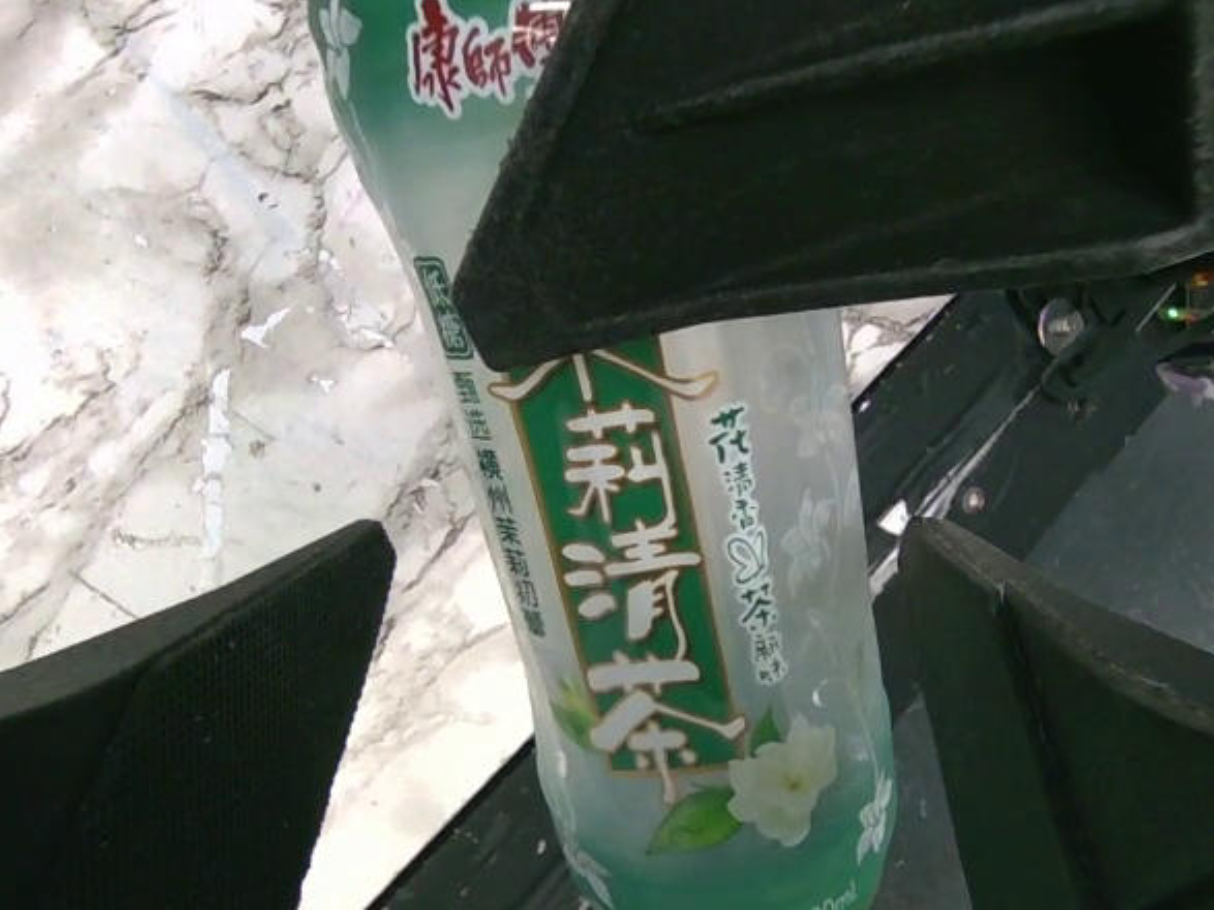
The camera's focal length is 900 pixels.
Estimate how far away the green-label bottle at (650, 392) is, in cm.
12.8
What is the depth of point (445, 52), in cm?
9.7
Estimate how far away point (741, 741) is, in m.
0.13
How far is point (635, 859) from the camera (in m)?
0.14
